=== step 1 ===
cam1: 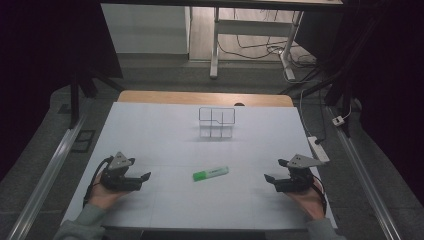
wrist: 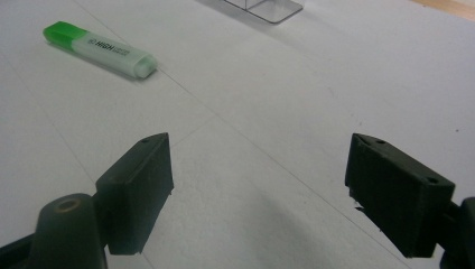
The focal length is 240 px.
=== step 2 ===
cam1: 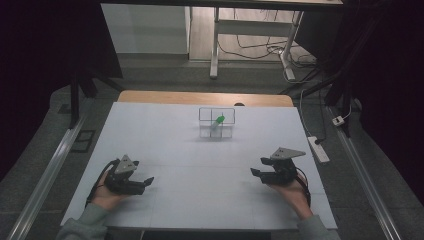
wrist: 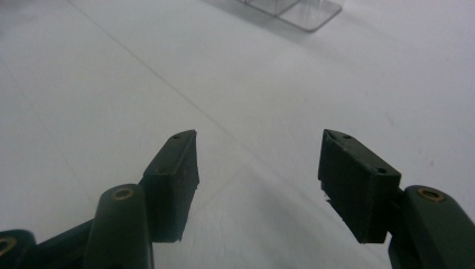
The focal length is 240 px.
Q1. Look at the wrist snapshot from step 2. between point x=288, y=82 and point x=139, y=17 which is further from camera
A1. point x=139, y=17

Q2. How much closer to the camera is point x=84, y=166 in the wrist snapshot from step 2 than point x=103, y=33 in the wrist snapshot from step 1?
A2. 86 millimetres

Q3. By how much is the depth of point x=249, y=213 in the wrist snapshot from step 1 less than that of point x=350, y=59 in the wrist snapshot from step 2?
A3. 63 millimetres

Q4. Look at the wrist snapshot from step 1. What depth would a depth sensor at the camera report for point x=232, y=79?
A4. about 210 millimetres

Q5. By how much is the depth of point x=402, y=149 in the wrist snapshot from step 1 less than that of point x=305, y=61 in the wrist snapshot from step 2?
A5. 35 millimetres

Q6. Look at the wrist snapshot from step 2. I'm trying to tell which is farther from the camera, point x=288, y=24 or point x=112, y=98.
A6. point x=288, y=24

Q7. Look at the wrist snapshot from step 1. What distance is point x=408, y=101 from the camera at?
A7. about 200 millimetres

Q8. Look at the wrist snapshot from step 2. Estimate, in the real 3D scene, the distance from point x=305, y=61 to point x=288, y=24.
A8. about 55 millimetres

